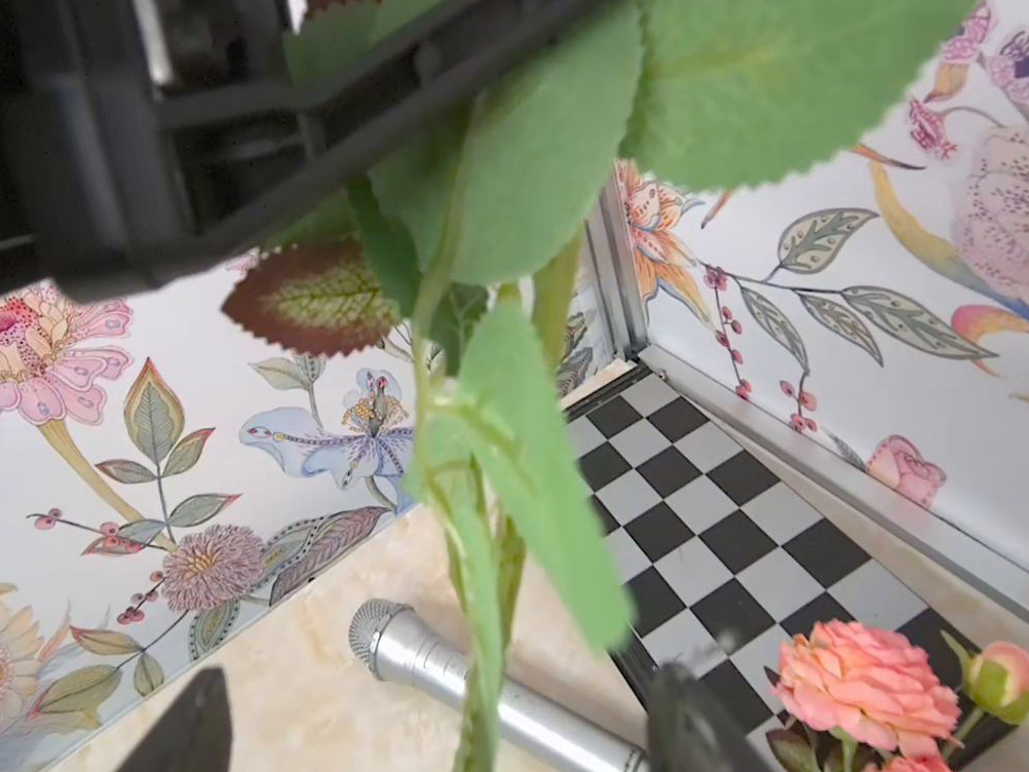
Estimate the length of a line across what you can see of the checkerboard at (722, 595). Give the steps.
True size ≈ 16.5 cm
Edges: (637, 694), (804, 501)
Apparent size = √((804 − 637)² + (694 − 501)²) = 255 px
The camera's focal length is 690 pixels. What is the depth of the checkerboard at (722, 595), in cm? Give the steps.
Distance from the camera = focal length × true size / apparent size = 690 × 16.5 / 255 = 44.6 cm
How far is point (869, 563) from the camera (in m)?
0.416
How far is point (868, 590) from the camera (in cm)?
40.4
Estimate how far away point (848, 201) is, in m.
0.419
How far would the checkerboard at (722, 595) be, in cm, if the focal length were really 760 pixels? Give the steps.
Distance from the camera = focal length × true size / apparent size = 760 × 16.5 / 255 = 49.2 cm
